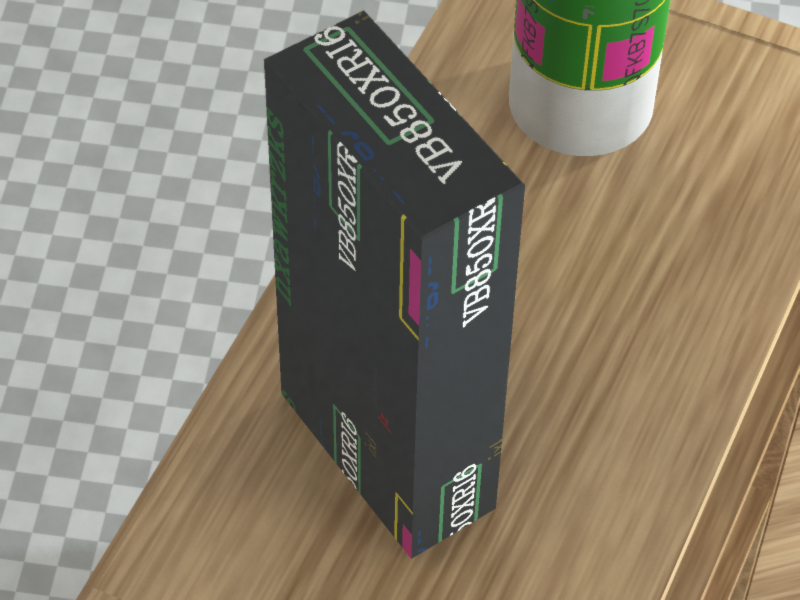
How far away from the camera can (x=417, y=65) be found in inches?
37.21

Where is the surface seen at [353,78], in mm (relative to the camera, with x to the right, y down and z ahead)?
(-14, -68, 691)

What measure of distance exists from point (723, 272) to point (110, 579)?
268 millimetres

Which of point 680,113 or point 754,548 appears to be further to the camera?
point 754,548

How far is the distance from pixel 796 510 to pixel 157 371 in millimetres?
443

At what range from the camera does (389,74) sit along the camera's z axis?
0.692m

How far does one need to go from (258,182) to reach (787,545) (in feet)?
1.576

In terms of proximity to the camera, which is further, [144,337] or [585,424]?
[144,337]

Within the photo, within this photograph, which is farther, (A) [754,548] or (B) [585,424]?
(A) [754,548]

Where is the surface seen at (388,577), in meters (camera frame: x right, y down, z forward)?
(-0.004, 0.098, 0.800)

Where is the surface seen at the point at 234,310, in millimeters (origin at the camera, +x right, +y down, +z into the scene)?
(-110, 7, 1495)

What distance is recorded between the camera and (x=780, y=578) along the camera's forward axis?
1.305 meters

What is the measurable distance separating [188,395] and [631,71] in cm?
63.4

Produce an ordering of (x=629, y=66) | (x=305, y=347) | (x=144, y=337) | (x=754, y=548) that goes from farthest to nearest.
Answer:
1. (x=144, y=337)
2. (x=754, y=548)
3. (x=629, y=66)
4. (x=305, y=347)

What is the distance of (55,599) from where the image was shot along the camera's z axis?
1.365 m

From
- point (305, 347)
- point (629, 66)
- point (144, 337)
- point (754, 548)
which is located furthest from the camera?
point (144, 337)

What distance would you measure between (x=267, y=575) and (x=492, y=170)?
203mm

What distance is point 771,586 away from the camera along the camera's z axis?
4.298 ft

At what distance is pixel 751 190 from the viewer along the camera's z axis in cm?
90.8

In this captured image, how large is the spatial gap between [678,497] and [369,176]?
0.715ft

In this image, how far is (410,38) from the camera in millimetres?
1642

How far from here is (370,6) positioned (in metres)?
1.660

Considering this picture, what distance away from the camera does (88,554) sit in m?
1.384
